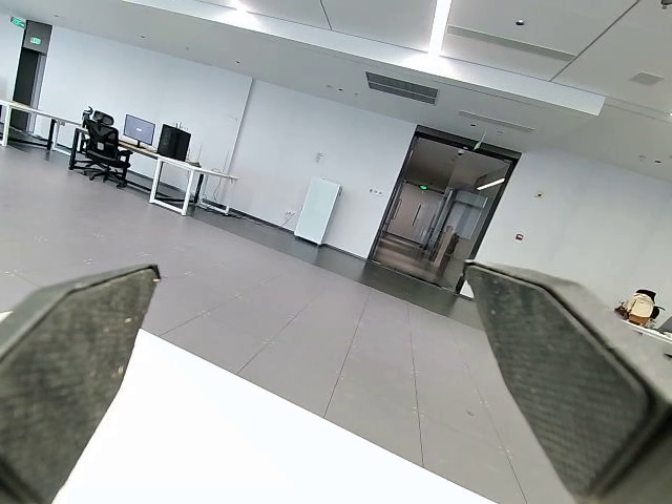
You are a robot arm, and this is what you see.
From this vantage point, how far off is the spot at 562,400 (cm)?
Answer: 6.1
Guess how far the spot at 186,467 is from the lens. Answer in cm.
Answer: 32.3
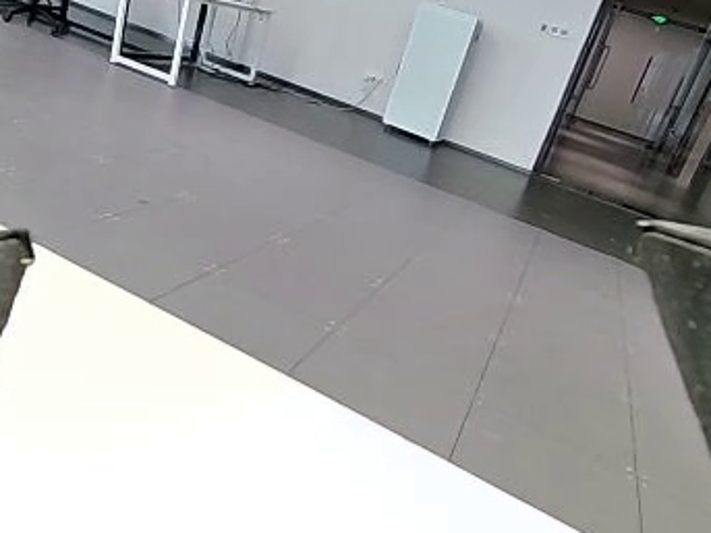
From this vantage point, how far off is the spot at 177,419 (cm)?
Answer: 42.9
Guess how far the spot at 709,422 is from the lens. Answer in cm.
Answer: 8.0
